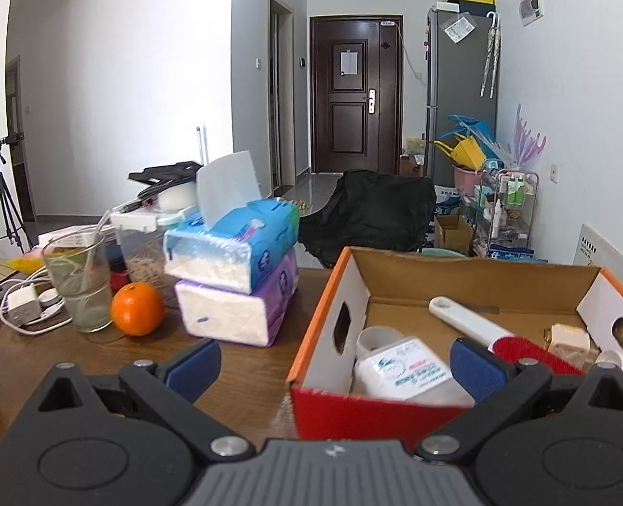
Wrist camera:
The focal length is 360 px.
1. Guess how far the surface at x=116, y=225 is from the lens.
~38.2 centimeters
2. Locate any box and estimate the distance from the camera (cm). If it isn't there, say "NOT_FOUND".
x=474, y=283, 37.9 centimeters
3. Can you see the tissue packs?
yes
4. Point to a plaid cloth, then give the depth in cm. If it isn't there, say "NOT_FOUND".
NOT_FOUND
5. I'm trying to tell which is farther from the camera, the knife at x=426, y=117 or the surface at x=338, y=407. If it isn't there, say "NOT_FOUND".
NOT_FOUND
